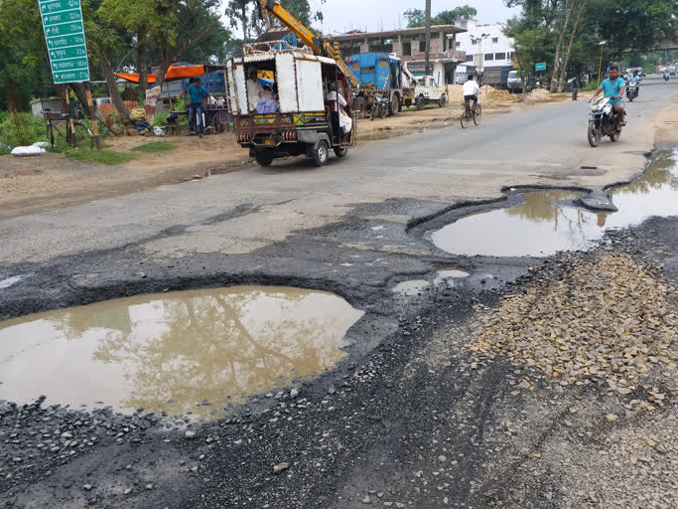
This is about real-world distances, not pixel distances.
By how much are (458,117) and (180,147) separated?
13.0 m

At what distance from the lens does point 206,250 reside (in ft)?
18.3

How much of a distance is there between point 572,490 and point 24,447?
8.27 ft

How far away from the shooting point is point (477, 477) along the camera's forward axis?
2.20 metres

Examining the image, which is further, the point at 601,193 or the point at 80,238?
the point at 601,193

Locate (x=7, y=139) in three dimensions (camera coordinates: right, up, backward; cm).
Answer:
(-896, 310, -1449)

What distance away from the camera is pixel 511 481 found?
2.17 meters

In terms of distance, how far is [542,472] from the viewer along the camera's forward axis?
7.24 ft

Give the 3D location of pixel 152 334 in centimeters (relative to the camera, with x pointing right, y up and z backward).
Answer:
(-140, -60, -399)

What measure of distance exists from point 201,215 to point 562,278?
4.79 metres

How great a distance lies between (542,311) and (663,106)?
2510 cm

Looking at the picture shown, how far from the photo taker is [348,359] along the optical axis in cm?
331

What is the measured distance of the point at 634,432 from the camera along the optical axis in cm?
241

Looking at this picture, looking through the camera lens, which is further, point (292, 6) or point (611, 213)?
point (292, 6)

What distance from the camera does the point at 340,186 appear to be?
898 cm

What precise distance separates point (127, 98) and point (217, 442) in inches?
1391

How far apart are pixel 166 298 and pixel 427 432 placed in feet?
9.27

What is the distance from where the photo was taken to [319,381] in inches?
121

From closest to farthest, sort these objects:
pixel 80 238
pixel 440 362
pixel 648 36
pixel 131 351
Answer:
pixel 440 362
pixel 131 351
pixel 80 238
pixel 648 36

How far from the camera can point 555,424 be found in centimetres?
251

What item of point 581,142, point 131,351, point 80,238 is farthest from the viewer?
point 581,142

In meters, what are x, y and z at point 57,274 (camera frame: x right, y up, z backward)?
(-2.66, -0.19, -5.04)

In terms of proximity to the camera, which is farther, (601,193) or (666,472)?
(601,193)
